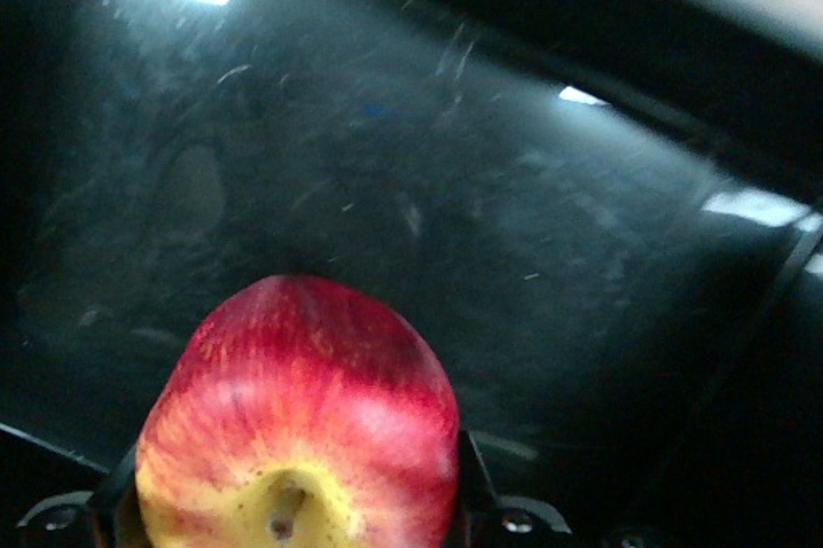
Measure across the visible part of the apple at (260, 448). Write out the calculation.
Physical size ≈ 6.4 cm
Opposite edges: (137, 448), (457, 448)
Apparent size = 457 − 137 = 320 px
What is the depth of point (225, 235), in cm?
23.0
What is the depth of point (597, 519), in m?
0.247
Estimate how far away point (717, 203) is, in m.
0.213
